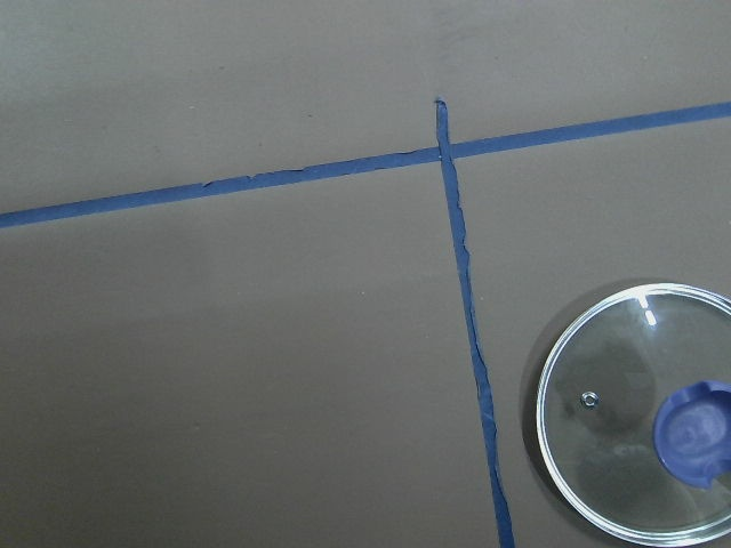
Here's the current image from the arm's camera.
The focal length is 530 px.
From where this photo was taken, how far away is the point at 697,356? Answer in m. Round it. It's roughly 0.35 m from the lens.
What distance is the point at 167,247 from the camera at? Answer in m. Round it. 0.36 m from the camera.
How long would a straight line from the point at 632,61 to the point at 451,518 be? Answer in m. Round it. approx 0.33 m
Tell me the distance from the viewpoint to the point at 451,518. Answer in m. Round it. It's roughly 0.35 m from the lens.
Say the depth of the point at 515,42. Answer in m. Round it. Depth: 0.36 m.
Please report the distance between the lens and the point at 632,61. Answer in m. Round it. Its depth is about 0.36 m.
